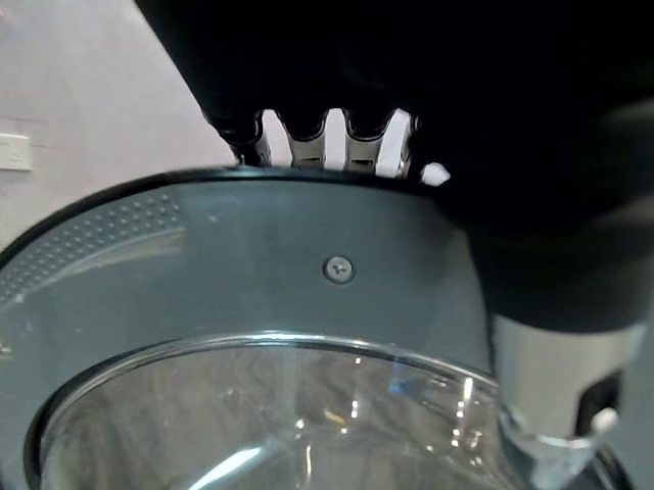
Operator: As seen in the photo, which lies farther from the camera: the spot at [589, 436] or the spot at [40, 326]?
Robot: The spot at [40, 326] is farther.
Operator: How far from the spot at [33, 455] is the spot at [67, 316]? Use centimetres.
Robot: It comes to 7.4 cm.
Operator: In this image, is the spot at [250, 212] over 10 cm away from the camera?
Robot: nope
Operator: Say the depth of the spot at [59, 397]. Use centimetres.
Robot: Looks like 10.5 cm.
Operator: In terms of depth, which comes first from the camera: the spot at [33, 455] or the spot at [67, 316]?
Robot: The closer one is the spot at [67, 316].
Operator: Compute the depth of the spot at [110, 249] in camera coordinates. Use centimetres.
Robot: Approximately 8.6 cm.
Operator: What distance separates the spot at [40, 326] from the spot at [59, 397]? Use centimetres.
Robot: It comes to 2.7 cm.
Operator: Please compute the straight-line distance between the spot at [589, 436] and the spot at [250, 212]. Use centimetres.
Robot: Just about 8.8 cm.
